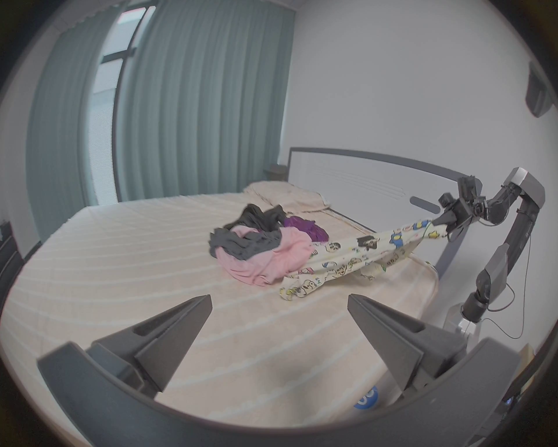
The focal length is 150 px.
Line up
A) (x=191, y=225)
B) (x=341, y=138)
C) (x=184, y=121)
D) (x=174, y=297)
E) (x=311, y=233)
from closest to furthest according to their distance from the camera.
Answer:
(x=174, y=297) → (x=311, y=233) → (x=191, y=225) → (x=341, y=138) → (x=184, y=121)

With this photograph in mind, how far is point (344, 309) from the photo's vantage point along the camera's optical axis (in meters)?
0.352

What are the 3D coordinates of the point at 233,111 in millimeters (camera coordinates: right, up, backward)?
(-455, 1131, -1282)

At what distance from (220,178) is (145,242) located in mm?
1162

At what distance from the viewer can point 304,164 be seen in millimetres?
1287

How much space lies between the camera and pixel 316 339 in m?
0.277

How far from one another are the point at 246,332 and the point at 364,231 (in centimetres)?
80.5

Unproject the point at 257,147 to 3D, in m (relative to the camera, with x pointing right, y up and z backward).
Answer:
(-0.240, 0.867, -1.609)

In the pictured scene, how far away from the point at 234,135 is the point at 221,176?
452 mm

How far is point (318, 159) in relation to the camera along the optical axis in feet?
3.683

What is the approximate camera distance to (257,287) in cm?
41.2

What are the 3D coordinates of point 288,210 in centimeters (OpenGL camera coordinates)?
(6.2, 8.3, -94.5)

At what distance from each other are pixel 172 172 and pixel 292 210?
1243 mm

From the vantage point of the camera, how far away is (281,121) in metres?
1.556

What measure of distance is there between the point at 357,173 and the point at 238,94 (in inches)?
54.87

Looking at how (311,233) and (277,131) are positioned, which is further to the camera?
(277,131)

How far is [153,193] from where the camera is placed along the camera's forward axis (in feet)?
4.063

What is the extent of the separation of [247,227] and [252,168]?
1312mm

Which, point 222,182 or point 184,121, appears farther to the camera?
point 222,182

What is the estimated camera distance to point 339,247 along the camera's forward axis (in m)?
0.409

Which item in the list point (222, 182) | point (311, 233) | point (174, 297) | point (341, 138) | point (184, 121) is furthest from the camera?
point (222, 182)

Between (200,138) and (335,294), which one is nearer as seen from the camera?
(335,294)

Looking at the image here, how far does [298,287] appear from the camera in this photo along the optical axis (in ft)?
1.249
